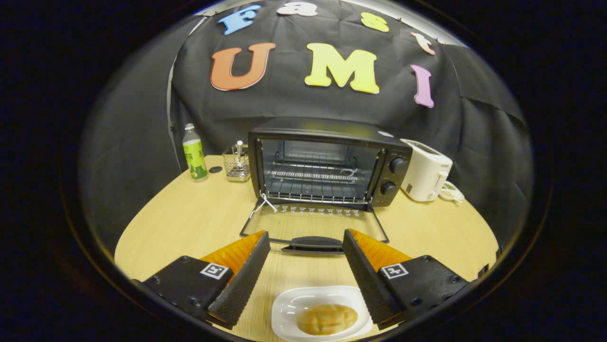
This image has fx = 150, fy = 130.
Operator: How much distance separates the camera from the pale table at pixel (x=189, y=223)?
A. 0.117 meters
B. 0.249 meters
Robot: B
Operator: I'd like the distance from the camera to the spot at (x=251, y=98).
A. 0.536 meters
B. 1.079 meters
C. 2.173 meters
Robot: A
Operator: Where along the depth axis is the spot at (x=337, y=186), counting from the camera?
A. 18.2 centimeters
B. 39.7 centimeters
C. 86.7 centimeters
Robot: B
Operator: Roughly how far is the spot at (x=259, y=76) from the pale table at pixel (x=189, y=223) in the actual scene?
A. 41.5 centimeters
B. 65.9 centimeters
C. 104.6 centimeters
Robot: B
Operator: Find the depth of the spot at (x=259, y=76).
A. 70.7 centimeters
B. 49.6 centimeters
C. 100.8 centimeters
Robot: B
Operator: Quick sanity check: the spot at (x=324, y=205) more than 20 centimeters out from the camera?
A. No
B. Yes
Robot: B
